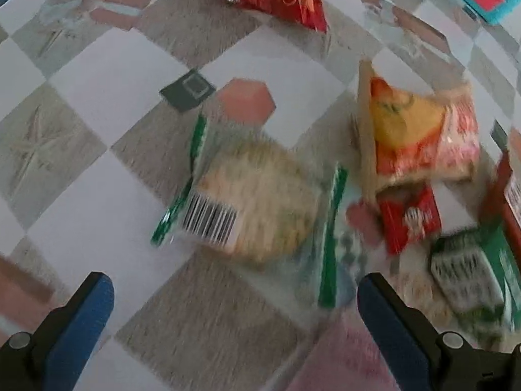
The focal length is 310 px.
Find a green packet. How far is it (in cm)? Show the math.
Location: (264, 208)
Endpoints: (245, 265), (287, 151)
Size in pixels = √((287 − 245)² + (265 − 151)²) = 121 px
Actual size ≈ 5.1 cm
Depth = focal length × actual size / size in pixels = 310 × 5.1 / 121 = 13.1 cm
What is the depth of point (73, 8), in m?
0.169
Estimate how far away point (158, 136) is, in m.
0.150
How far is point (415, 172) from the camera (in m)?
0.137
